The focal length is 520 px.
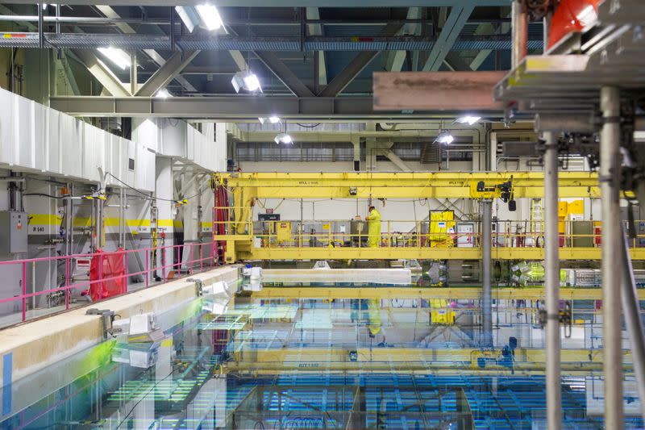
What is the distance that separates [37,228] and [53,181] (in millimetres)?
1129

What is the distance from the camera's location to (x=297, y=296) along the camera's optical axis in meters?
14.5

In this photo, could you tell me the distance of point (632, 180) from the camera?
10.0 ft

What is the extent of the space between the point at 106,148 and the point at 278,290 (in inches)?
254

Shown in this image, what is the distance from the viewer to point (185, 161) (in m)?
17.9

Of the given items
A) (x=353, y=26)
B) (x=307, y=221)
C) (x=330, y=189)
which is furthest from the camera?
(x=307, y=221)

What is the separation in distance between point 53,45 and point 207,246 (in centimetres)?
1371

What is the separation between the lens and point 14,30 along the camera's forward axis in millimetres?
12086

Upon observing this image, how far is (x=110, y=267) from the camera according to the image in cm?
1131

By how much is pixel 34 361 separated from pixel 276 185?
12.4m

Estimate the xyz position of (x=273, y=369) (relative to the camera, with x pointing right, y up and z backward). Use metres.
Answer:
(-0.66, -2.09, -7.08)

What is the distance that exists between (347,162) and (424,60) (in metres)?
17.3

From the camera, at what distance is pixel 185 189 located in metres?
20.6

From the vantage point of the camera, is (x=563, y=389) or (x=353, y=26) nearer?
(x=563, y=389)

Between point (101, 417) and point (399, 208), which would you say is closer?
point (101, 417)

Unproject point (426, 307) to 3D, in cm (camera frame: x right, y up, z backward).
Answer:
(248, -222, -1253)

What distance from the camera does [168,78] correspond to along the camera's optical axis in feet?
40.1

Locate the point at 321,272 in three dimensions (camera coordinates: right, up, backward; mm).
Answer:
(-44, -2070, -18938)

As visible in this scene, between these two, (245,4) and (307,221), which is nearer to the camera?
(245,4)

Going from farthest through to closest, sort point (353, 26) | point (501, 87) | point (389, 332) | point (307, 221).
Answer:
point (307, 221), point (353, 26), point (389, 332), point (501, 87)

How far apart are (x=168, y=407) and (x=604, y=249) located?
4646 millimetres

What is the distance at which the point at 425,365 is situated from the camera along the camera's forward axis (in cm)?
726

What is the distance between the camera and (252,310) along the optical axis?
480 inches
